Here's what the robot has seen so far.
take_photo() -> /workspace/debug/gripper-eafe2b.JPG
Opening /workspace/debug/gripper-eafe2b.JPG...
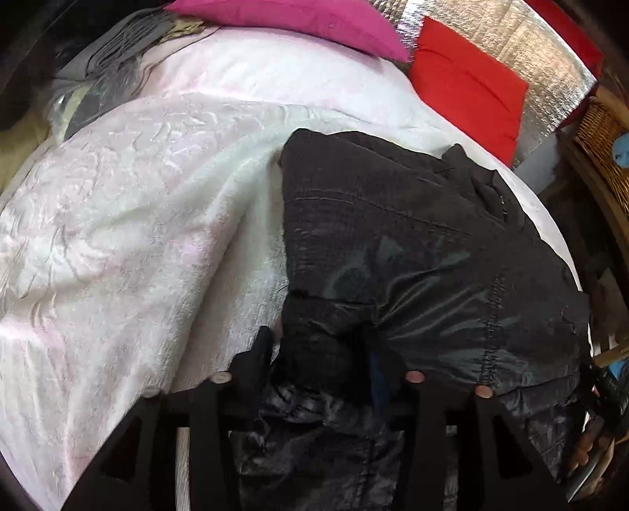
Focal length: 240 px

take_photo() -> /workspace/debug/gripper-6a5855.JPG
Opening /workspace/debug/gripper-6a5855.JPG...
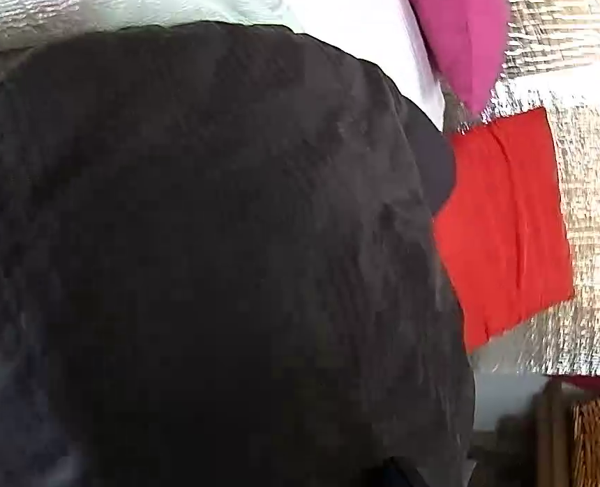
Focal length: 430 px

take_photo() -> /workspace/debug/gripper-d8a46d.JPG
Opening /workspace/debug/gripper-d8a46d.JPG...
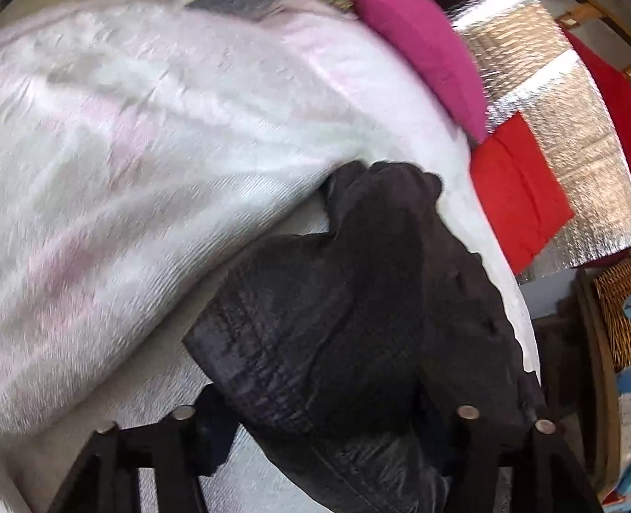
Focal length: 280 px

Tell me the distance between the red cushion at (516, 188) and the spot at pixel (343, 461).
87 cm
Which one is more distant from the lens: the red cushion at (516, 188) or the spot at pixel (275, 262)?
the red cushion at (516, 188)
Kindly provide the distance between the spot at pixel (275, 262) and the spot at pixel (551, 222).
99 cm
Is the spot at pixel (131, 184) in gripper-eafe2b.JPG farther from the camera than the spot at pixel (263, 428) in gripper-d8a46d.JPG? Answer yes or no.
yes
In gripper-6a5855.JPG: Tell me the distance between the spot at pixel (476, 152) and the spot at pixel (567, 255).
35 cm
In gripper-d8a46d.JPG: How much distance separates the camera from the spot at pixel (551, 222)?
69 cm
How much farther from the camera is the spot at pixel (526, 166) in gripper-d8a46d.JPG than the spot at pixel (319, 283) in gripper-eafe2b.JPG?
52 cm
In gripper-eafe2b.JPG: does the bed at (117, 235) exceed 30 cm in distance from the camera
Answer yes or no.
no
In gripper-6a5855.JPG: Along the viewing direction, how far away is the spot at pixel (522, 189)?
79 cm
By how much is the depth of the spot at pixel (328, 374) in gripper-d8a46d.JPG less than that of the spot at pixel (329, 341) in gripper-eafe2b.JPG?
3 cm
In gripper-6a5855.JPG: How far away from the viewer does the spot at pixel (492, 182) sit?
75 cm
